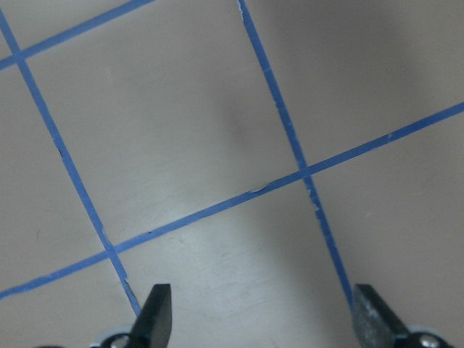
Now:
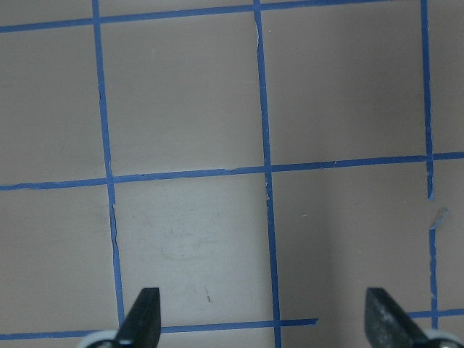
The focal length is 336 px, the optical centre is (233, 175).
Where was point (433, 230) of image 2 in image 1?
out of view
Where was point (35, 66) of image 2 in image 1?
out of view
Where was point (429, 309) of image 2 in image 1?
out of view
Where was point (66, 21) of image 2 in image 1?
out of view
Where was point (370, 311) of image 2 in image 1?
on the gripper
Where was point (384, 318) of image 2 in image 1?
on the gripper
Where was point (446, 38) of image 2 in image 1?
out of view
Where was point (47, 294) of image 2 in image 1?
out of view
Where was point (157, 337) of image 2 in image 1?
on the gripper
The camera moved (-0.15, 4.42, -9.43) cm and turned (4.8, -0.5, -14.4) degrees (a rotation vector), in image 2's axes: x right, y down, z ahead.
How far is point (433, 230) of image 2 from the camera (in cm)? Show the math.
In image 1: out of view, so can't triangulate
Depth ≈ 50.8 cm
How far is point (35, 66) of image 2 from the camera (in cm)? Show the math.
In image 1: out of view, so can't triangulate
Depth ≈ 50.9 cm
